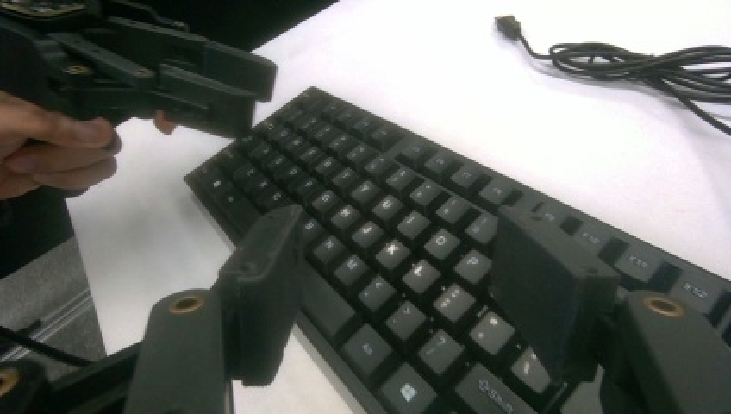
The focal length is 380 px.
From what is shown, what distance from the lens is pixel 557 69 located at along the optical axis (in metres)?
0.280

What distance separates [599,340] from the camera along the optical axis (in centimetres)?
6.5

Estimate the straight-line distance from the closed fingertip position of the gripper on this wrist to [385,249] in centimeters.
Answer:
7.2

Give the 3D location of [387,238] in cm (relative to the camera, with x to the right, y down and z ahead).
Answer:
(1.1, 1.6, 19.0)

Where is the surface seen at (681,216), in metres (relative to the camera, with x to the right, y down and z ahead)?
(0.153, 0.005, 0.179)

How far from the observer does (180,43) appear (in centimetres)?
20.7

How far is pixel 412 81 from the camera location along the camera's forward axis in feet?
1.043

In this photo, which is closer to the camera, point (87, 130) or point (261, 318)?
point (261, 318)

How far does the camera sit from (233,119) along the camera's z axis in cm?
17.5

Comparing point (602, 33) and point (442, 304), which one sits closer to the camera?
point (442, 304)

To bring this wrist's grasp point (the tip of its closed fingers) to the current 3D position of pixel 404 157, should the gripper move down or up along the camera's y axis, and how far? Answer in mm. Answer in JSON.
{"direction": "up", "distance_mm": 36}

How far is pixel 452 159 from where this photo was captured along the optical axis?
211 millimetres

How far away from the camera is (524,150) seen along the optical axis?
0.765 feet

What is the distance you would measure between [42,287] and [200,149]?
1312mm

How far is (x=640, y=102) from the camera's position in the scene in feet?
0.775

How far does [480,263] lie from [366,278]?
0.053 m

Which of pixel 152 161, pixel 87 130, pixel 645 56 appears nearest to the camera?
pixel 87 130

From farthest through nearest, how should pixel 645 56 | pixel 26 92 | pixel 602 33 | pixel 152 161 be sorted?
pixel 152 161 → pixel 602 33 → pixel 645 56 → pixel 26 92

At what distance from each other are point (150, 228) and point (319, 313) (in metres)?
0.172

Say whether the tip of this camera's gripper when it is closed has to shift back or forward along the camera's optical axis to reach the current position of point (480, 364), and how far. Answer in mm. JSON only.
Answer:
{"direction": "forward", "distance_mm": 27}

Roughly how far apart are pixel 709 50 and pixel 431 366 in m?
0.248

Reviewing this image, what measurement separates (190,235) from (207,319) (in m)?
0.217

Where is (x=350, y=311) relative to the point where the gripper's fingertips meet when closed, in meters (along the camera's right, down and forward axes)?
(-0.015, 0.040, 0.055)

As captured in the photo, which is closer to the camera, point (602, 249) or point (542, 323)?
point (542, 323)

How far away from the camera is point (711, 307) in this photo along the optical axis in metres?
0.131

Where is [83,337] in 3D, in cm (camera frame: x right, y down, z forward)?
(-78.6, 36.4, 103.9)

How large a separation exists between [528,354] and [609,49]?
232mm
